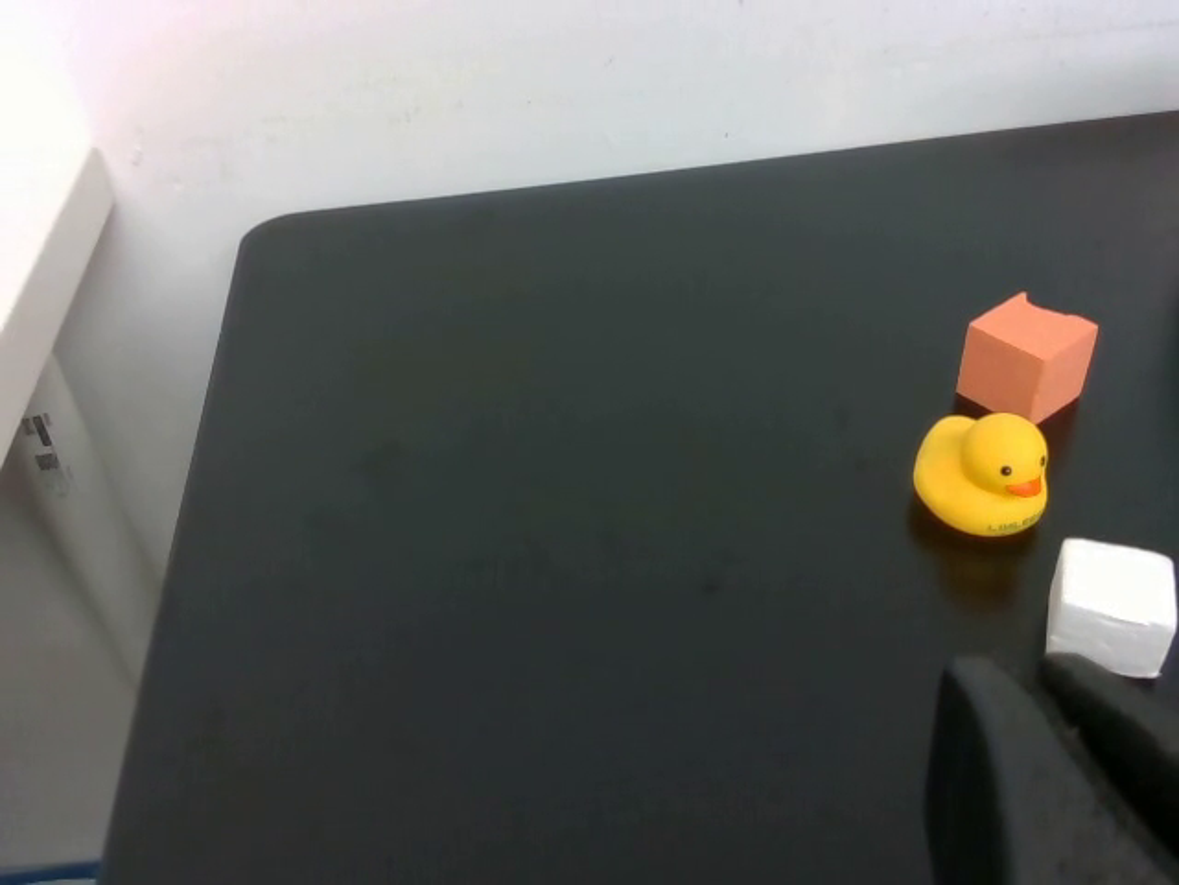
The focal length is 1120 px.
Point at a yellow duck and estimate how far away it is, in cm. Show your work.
Pixel: (980, 474)
Opposite edges: (914, 474), (1045, 474)
Size in pixels = 1045 - 914 = 131 px
Physical size ≈ 5.1 cm
Distance from the camera = focal length × physical size / size in pixels = 1120 × 5.1 / 131 = 43.6 cm
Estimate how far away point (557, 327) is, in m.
0.586
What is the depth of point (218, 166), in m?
0.689
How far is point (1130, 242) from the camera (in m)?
0.616
